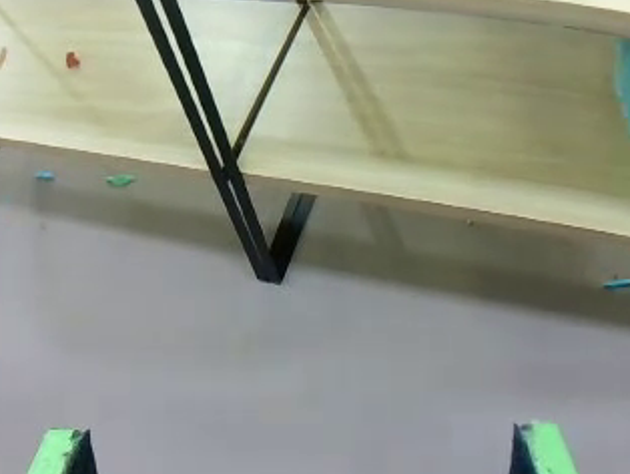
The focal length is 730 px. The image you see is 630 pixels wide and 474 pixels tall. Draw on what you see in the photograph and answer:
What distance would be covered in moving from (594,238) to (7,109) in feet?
1.670

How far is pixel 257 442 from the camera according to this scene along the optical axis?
581 mm

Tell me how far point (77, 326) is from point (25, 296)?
0.078 m

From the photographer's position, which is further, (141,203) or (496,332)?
(141,203)

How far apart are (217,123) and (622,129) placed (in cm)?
29.2

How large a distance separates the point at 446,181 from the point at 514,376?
18.8 centimetres

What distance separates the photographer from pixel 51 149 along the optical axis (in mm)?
583

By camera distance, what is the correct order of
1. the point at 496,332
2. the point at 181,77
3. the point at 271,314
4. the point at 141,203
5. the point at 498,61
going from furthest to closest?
the point at 141,203 > the point at 271,314 > the point at 496,332 > the point at 498,61 > the point at 181,77

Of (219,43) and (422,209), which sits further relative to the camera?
(219,43)

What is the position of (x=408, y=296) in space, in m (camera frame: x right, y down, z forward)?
(0.082, 0.052, 0.630)

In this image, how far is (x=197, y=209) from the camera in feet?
2.368

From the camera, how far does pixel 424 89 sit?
0.546m

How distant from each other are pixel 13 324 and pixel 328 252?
32.5 cm

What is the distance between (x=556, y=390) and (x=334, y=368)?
7.41 inches

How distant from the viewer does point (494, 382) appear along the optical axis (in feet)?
1.888

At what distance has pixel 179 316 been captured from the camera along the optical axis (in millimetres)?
659

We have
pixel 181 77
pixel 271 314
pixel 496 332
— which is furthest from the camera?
pixel 271 314

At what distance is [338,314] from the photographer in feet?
2.075

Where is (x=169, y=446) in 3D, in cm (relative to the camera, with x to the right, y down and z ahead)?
(-12.3, 17.9, 59.0)

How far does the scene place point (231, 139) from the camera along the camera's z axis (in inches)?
21.61

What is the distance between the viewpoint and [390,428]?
1.870 ft

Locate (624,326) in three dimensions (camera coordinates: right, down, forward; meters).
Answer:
(0.266, 0.076, 0.579)

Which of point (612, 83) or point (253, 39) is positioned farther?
point (253, 39)
